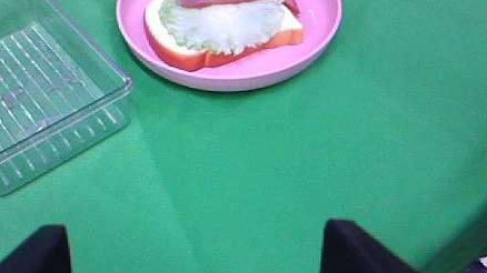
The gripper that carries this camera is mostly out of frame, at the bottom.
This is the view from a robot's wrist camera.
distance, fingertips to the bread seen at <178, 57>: 37.8 cm.
